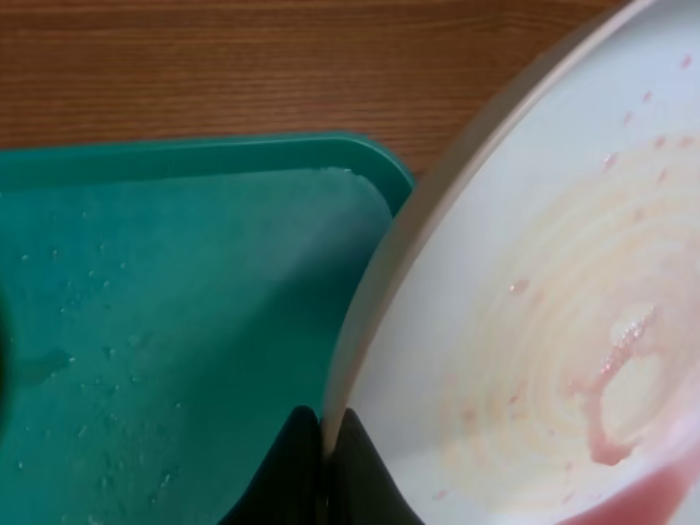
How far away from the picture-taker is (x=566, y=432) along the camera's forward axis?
120 mm

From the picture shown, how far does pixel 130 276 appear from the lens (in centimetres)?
23.5

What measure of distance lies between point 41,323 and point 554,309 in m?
0.23

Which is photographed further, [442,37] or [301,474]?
[442,37]

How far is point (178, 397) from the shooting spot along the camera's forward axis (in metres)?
0.23

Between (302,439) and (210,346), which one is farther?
(210,346)

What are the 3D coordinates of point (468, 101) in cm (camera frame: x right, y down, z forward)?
(7.1, -9.6, 28.7)

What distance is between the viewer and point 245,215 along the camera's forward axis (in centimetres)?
25.0

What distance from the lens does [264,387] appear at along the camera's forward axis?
0.24 metres

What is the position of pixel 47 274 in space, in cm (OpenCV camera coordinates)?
(-15.1, 0.6, 22.7)

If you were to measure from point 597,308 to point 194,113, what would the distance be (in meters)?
0.22

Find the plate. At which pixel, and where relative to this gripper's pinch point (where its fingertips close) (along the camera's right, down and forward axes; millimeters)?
(584, 293), offset (57, -27, 11)

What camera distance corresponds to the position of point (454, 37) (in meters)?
0.29

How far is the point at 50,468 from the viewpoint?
216 millimetres

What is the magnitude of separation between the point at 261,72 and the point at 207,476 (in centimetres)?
21.7

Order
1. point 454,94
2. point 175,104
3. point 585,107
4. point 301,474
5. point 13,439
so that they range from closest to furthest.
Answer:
point 301,474, point 585,107, point 13,439, point 175,104, point 454,94

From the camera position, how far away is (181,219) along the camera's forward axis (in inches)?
9.60
